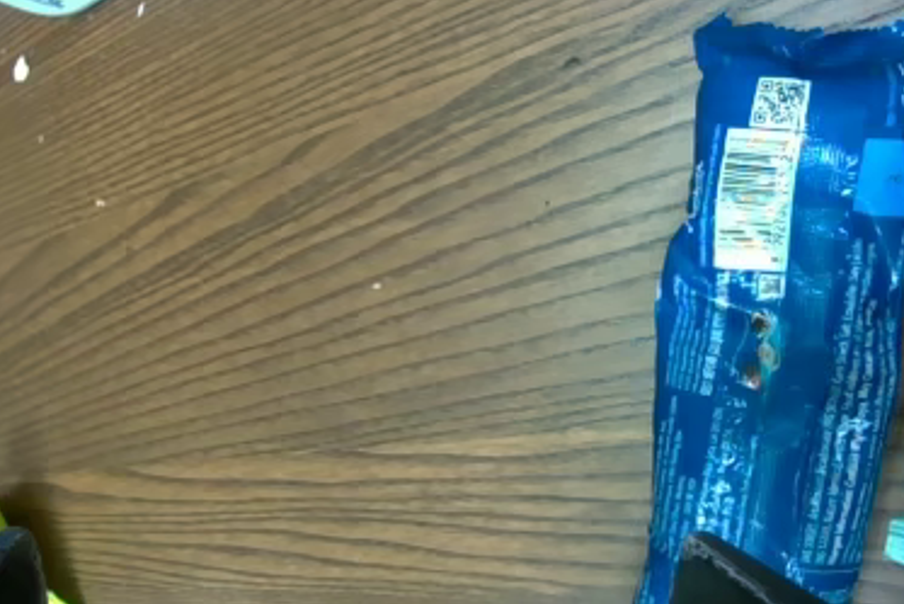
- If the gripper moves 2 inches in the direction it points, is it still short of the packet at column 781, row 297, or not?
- Yes.
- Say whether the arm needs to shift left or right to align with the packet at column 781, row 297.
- The packet at column 781, row 297? right.
